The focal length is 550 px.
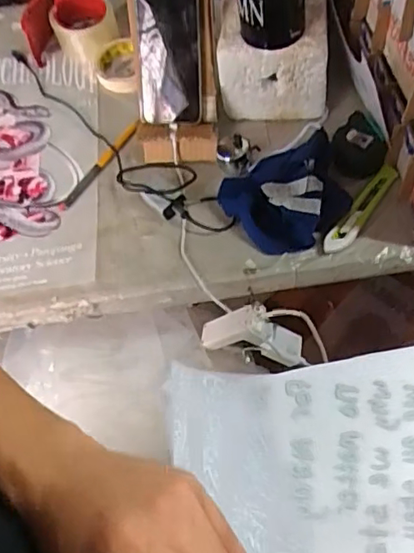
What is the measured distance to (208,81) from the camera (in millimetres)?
772

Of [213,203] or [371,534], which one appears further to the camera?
[213,203]

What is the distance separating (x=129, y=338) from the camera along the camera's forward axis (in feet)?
2.752

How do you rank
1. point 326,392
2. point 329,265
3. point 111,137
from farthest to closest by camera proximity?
point 111,137 → point 329,265 → point 326,392

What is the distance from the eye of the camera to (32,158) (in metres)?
0.843

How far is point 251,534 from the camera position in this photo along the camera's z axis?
36.9 cm

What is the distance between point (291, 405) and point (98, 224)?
1.342 ft

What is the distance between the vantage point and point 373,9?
764 millimetres

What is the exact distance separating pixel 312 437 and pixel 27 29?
85.9cm

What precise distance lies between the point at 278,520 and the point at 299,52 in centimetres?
57.2

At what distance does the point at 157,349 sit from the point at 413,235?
405 mm

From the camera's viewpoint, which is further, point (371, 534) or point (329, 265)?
point (329, 265)

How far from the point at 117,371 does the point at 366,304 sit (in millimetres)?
901

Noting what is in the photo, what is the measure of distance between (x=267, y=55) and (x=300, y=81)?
0.058 m

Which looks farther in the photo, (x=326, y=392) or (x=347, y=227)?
(x=347, y=227)

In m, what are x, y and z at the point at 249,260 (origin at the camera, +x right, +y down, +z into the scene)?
(0.053, -0.018, 0.676)

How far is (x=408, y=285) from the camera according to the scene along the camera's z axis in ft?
4.819

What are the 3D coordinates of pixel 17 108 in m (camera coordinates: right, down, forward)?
(-0.284, -0.251, 0.911)

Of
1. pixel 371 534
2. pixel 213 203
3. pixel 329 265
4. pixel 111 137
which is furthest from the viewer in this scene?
pixel 111 137

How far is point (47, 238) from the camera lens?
0.759 metres

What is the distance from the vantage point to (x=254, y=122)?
2.710 ft

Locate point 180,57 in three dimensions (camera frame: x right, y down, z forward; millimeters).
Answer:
(-30, -275, 742)

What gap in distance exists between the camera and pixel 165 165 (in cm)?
78.3
